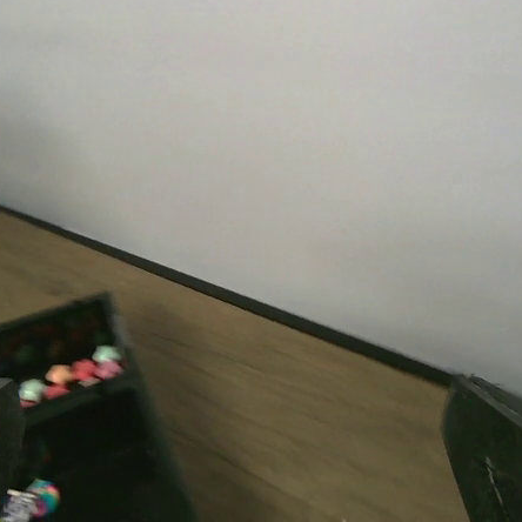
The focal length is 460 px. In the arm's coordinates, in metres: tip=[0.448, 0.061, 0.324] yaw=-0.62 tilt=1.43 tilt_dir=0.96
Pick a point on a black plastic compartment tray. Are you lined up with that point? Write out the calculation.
Black plastic compartment tray: pixel (111, 463)
Where the gripper would land if it went straight down: below the picture
Gap right in the picture: about -0.112 m
Gap up in the picture: about 0.168 m
Picture right, in the arm's axes = (cos(yaw), sin(yaw)) = (cos(-0.62), sin(-0.62)) = (0.814, -0.581)
Picture up, in the arm's axes = (-sin(yaw), cos(yaw)) = (0.581, 0.814)
Move = gap right * picture right + gap up * picture up = -0.112 * (0.814, -0.581) + 0.168 * (0.581, 0.814) = (0.006, 0.202) m
Goal = tip + move = (0.448, 0.061) + (0.006, 0.202) = (0.454, 0.263) m
Distance to move = sqrt(0.006^2 + 0.202^2) = 0.202 m
Lined up (within 0.02 m)? 0.202 >= 0.02, so no
